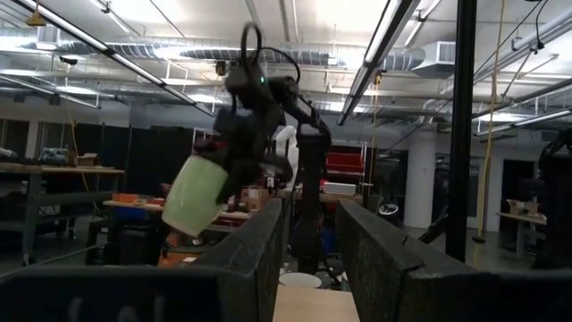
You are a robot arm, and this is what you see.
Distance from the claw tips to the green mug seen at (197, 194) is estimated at 372 mm.
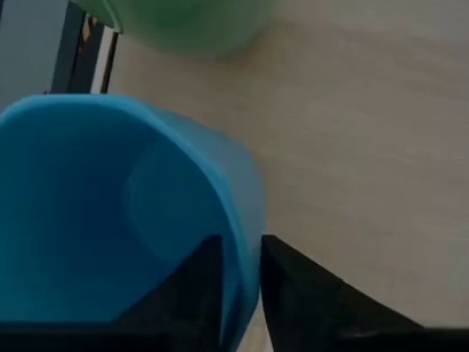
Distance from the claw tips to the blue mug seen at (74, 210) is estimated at 71 mm.
